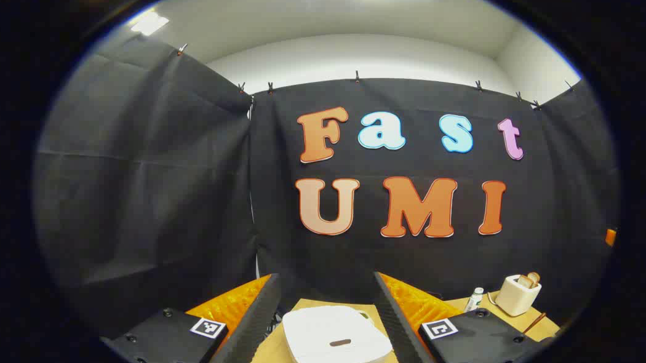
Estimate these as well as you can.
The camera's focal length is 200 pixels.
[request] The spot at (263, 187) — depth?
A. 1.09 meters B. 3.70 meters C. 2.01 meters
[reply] A
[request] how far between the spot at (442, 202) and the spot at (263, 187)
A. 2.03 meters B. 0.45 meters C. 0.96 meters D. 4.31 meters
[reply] C
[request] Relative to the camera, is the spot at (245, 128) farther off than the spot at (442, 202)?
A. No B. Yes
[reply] B
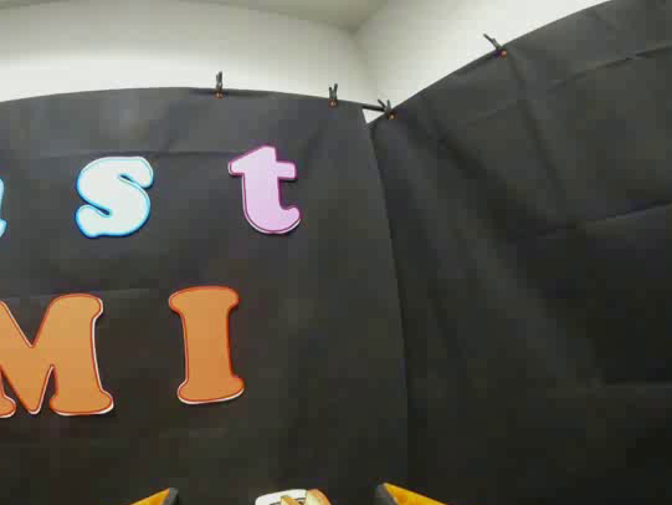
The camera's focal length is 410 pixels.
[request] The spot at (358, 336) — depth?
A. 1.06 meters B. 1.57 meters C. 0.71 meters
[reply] A
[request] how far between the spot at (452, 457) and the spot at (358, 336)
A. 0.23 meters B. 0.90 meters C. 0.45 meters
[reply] C
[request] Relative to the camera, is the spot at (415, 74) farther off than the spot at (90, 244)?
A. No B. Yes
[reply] B
